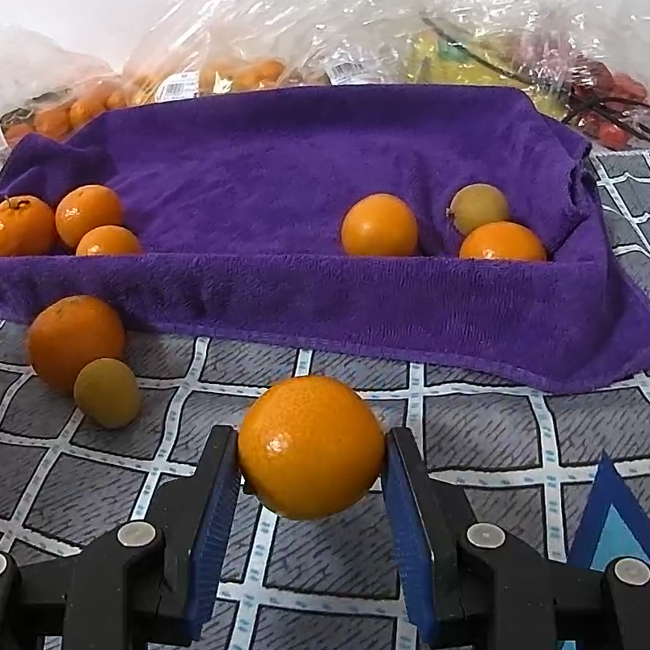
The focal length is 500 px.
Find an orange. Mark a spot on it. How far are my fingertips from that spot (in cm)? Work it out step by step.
Where the fingertips would meet: pixel (315, 452), depth ≈ 12.9 cm
Orange: pixel (310, 445), depth ≈ 10.0 cm
Forward = object depth - fingertip depth = 10.0 - 12.9 = -2.9 cm
Right of the fingertips ≈ -0.1 cm
Down from the fingertips ≈ -1.0 cm
Distance = √(forward² + right² + down²) = √((-2.9)² + (-0.1)² + (-1.0)²) = 3.1 cm
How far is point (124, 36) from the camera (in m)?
0.465
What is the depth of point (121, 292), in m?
0.196
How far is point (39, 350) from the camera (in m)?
0.178
